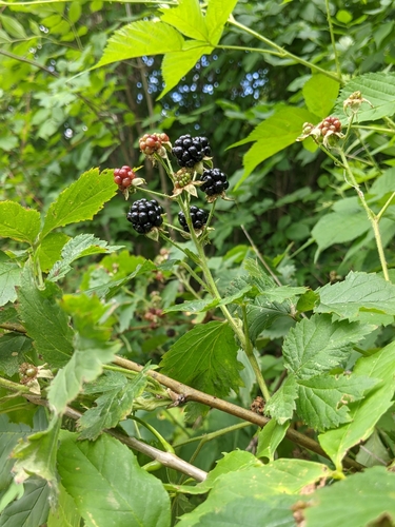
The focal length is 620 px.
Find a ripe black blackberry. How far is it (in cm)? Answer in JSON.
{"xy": [191, 150], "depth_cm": 30.2}
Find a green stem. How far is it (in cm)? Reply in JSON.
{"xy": [369, 214], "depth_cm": 33.9}
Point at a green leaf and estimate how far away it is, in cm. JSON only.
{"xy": [44, 319], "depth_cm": 25.2}
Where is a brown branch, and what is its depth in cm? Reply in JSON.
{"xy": [229, 409], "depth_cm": 27.6}
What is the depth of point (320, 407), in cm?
25.1
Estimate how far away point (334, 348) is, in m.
0.268
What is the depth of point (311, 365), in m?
0.270
